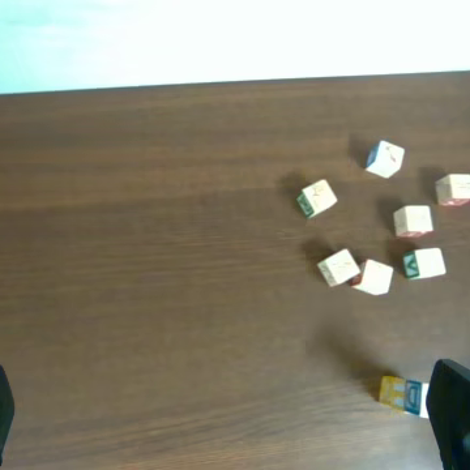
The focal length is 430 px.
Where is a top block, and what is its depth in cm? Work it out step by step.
Location: (385, 157)
Endpoints: (369, 153), (400, 165)
Size in the image = sqrt((400 - 369)^2 + (165 - 153)^2) = 33 px
Physical size: about 3.8 cm
Distance from the camera = focal length * physical size / size in the image = 430 * 3.8 / 33 = 49.5 cm
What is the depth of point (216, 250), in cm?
49.2
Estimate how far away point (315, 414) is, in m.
0.458
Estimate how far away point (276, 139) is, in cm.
53.4
